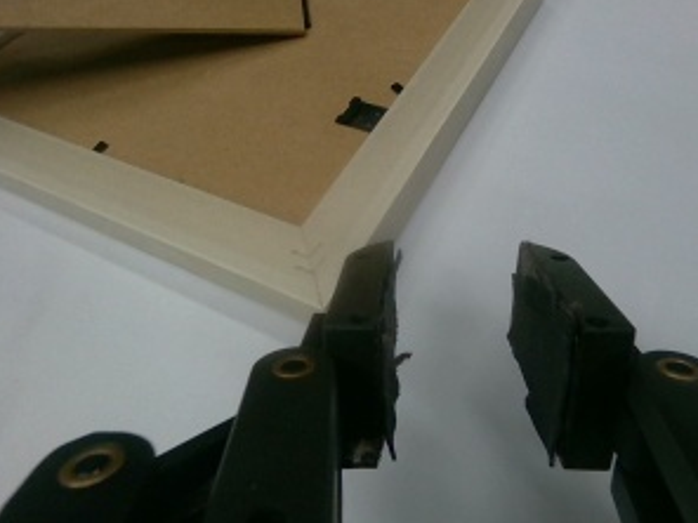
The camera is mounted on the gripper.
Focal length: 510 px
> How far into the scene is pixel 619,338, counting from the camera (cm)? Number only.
7
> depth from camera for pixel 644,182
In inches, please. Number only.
7
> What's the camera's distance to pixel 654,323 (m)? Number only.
0.15
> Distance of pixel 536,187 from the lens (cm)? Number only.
18
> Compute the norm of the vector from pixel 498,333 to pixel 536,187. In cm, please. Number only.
6
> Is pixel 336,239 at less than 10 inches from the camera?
Yes.
